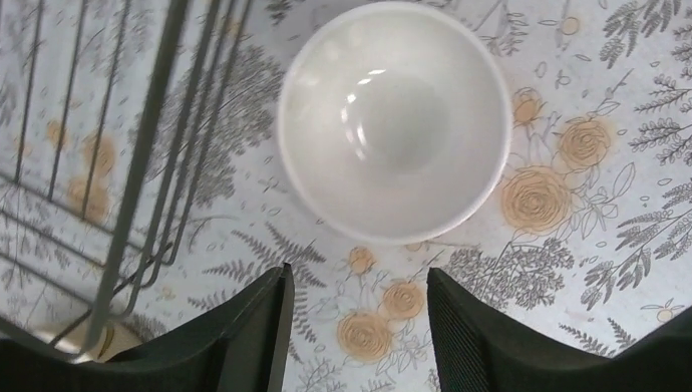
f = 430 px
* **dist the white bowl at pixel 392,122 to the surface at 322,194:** 6.6cm.
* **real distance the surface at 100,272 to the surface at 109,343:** 6.3cm.
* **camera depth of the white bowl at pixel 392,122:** 26.8cm.
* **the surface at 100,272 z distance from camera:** 35.4cm.
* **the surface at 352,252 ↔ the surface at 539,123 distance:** 14.1cm.
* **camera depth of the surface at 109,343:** 31.9cm.
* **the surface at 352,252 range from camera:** 29.1cm.
